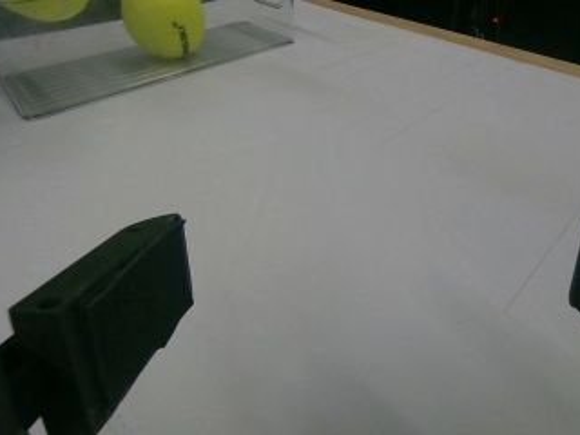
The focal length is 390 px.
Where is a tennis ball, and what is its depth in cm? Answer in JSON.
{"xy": [165, 22], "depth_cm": 31.0}
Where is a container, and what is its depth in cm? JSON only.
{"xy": [58, 64], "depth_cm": 27.3}
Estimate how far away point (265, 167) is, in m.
0.23
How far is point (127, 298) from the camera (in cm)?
6.8
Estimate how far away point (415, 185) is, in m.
0.22
